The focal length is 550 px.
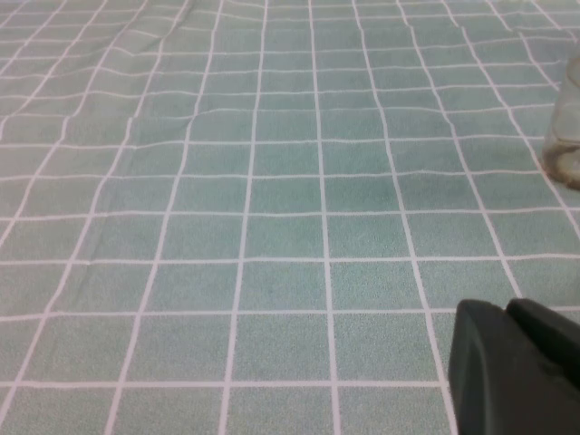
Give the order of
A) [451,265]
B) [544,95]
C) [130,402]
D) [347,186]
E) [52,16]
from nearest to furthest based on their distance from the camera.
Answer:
1. [130,402]
2. [451,265]
3. [347,186]
4. [544,95]
5. [52,16]

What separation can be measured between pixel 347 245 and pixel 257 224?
0.05m

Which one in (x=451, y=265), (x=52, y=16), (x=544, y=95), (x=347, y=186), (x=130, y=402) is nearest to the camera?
(x=130, y=402)

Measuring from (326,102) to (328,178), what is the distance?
9.7cm

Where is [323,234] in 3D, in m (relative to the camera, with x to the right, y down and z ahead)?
(0.021, 0.005, 0.309)

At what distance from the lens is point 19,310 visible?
27.6cm

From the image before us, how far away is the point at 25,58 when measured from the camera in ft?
1.66

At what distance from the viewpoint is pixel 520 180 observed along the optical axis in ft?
1.12

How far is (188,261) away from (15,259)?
96 mm

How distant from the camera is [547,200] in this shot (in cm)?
32.5

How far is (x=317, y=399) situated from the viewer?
234 mm

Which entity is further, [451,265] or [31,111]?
[31,111]

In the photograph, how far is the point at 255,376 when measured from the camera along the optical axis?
0.24 m

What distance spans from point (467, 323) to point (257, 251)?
0.669ft

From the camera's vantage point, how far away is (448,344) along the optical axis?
25.1 centimetres

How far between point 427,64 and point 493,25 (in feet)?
0.36

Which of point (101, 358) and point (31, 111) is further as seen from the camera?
point (31, 111)

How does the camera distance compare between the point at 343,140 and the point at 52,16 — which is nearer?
the point at 343,140

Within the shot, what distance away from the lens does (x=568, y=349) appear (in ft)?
0.29

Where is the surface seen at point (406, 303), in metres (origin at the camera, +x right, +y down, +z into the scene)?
(0.059, 0.039, 0.270)

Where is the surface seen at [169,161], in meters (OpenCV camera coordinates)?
(-0.078, -0.042, 0.368)

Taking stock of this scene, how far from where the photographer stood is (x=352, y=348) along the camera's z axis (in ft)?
0.82

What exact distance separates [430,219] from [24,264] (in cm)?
22.7
